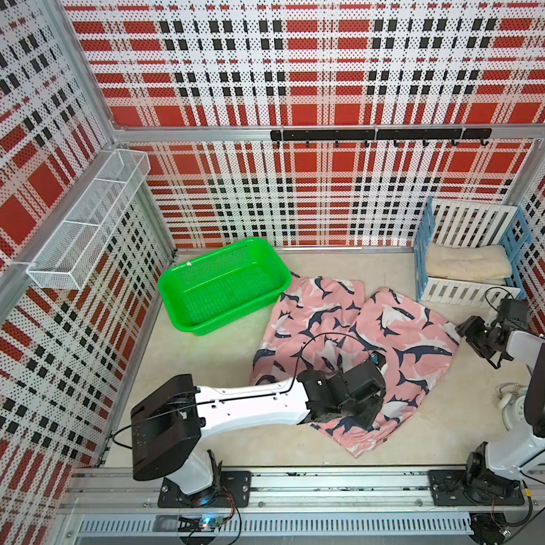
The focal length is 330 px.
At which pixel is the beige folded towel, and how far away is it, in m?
(453, 264), 1.100 m
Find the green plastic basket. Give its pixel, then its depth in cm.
(210, 293), 111.0 cm
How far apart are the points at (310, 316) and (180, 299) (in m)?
0.433
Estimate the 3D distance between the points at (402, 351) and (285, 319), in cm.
35.7
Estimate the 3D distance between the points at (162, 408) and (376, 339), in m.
0.675
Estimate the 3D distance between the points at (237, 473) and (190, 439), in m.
0.440
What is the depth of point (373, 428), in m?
0.806
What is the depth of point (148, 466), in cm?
42.0
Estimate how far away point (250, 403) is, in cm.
48.5
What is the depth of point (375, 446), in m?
0.782
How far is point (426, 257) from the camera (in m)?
1.099
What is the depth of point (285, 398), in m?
0.521
